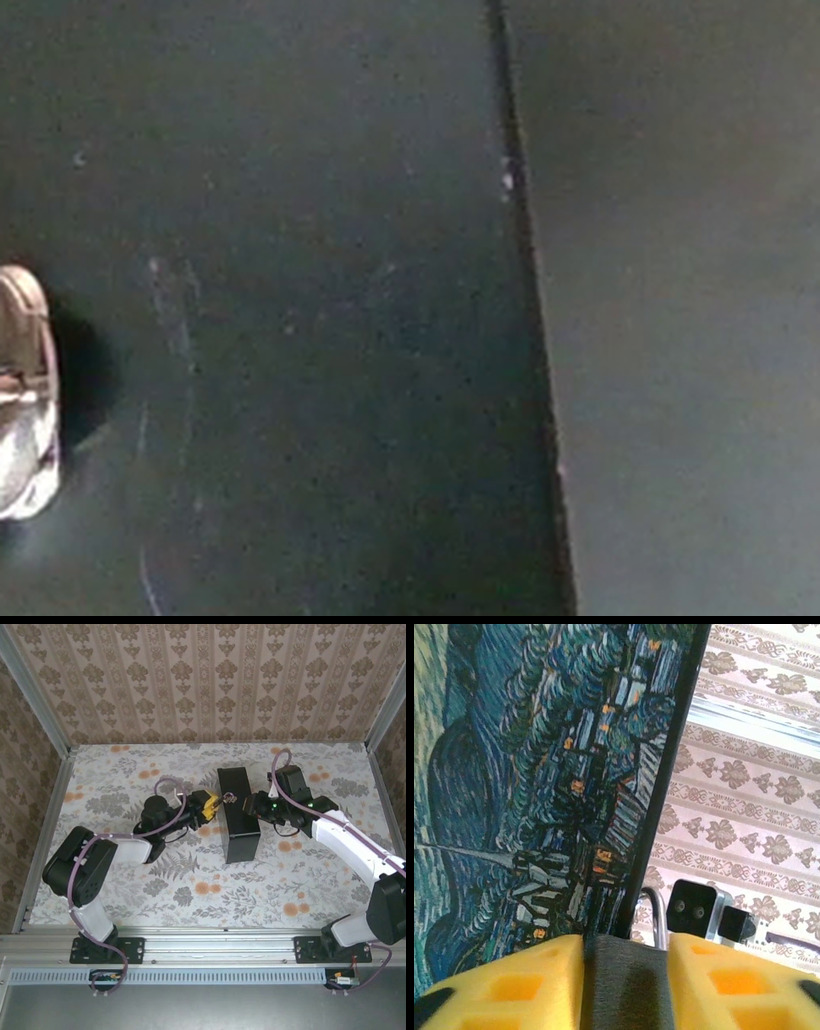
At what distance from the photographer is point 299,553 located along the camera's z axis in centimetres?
9.8

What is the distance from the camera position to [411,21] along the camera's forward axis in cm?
9.4

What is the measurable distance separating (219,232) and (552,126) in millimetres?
29

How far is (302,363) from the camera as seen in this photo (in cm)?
9.9

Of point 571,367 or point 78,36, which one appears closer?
point 571,367

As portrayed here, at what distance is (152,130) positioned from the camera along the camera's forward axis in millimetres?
109

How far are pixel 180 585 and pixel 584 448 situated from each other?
0.124ft

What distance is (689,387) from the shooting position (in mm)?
107

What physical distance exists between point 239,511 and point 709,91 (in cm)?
6.2

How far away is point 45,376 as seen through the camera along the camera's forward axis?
11.1cm

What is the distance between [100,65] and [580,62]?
0.144 ft

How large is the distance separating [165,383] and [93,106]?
27mm

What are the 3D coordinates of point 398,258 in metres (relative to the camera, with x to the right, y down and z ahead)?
(-0.001, -0.004, 0.094)

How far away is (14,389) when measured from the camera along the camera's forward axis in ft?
0.358

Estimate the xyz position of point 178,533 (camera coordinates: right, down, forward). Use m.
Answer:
(-0.019, 0.019, 0.106)

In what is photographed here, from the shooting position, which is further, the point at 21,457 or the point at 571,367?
the point at 21,457

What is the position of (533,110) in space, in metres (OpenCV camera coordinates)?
(0.009, -0.014, 0.092)

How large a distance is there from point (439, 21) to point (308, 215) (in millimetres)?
19

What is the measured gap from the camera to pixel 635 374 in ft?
0.324

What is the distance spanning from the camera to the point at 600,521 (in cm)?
8.9
